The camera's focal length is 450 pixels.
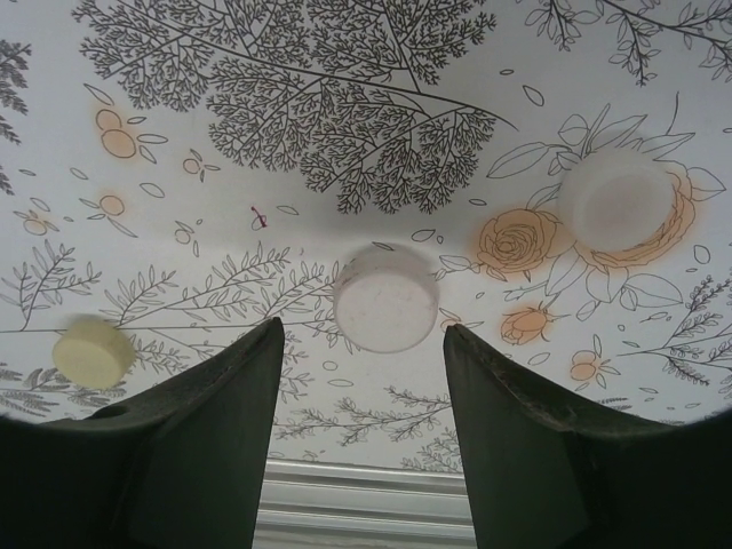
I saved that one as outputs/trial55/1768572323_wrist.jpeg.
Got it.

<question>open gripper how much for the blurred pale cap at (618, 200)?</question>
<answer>3.4 centimetres</answer>
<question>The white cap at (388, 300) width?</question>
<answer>3.9 centimetres</answer>
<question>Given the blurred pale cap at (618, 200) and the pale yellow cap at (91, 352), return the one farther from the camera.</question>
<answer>the pale yellow cap</answer>
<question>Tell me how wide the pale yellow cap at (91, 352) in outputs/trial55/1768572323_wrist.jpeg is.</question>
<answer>2.9 centimetres</answer>
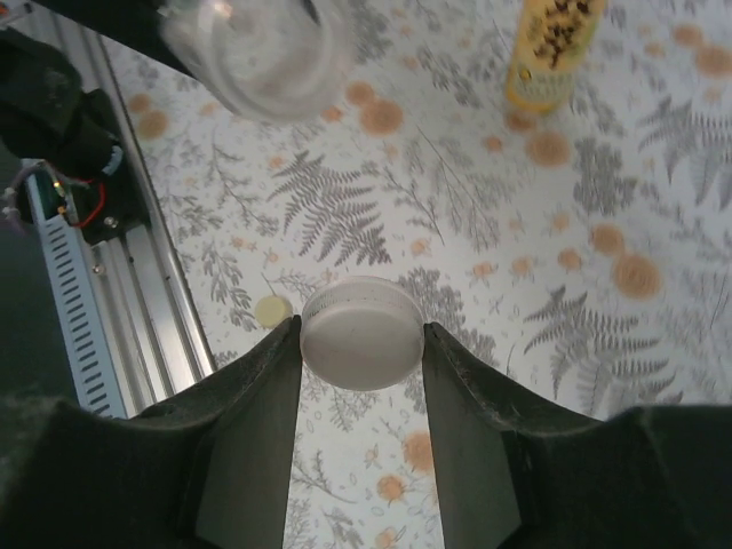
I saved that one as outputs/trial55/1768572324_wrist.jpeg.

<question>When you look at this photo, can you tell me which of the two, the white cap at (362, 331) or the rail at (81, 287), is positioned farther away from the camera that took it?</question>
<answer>the rail</answer>
